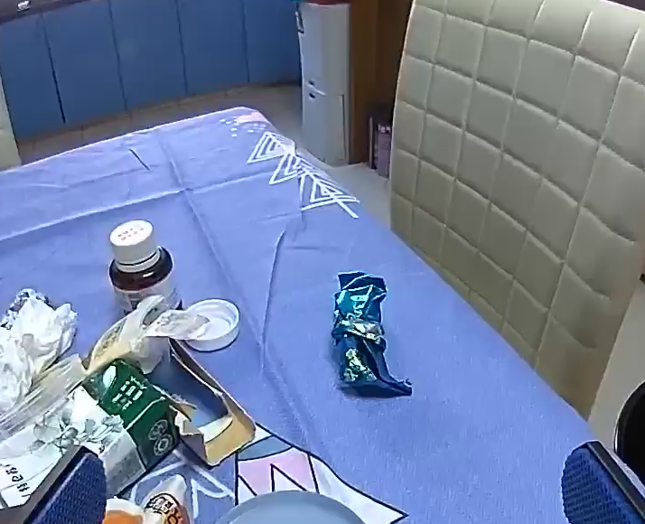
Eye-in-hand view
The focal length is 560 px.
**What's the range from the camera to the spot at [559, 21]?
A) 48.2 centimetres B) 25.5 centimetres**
A) 48.2 centimetres

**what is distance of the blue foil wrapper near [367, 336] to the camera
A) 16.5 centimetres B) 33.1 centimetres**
B) 33.1 centimetres

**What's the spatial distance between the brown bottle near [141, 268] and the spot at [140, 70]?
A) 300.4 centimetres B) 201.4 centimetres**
A) 300.4 centimetres

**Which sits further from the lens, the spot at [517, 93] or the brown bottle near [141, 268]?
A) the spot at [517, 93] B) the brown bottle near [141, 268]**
A) the spot at [517, 93]

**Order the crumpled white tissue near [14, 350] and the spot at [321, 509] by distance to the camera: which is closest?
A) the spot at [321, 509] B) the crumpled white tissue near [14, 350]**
A) the spot at [321, 509]

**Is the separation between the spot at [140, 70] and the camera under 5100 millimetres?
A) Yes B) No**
A) Yes

